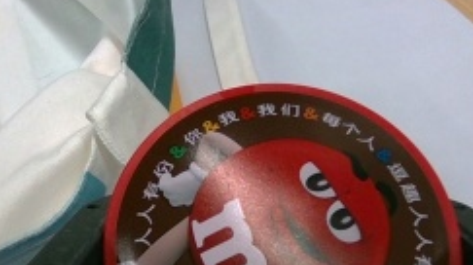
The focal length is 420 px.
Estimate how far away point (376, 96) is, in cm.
28.3
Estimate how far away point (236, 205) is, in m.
0.082
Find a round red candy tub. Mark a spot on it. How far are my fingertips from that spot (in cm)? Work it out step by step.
Where the fingertips would meet: at (267, 225), depth ≈ 11.2 cm
Round red candy tub: at (281, 252), depth ≈ 7.9 cm
Ahead = object depth - fingertip depth = 7.9 - 11.2 = -3.3 cm
Right of the fingertips ≈ 0.0 cm
Down from the fingertips ≈ 0.3 cm
Straight-line distance = √(ahead² + right² + down²) = √((-3.3)² + 0.0² + 0.3²) = 3.3 cm
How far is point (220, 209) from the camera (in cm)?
8.2
